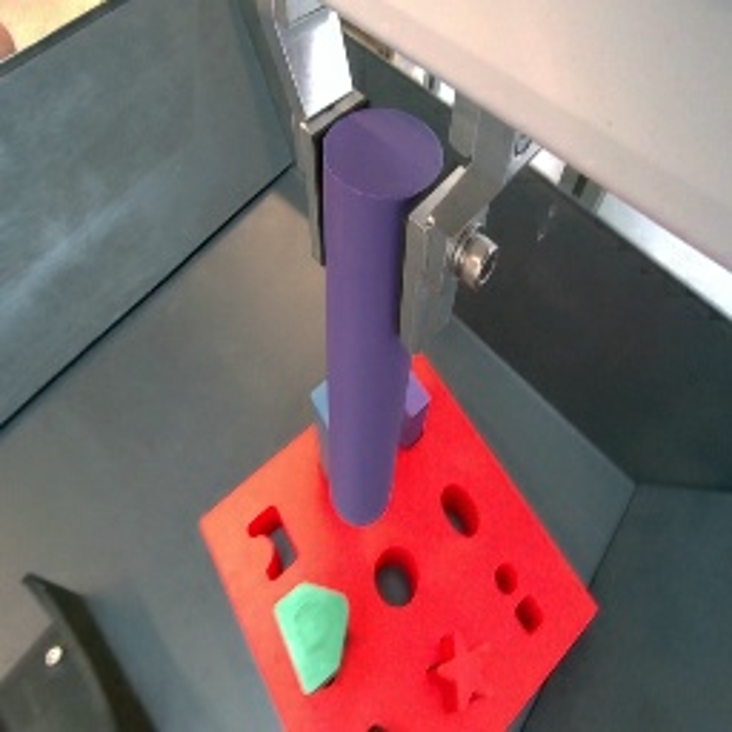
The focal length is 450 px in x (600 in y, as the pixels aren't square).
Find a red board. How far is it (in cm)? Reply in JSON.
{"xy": [496, 607], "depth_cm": 34.6}
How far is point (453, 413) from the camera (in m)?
0.407
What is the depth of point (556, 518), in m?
0.423
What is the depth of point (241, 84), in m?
0.555
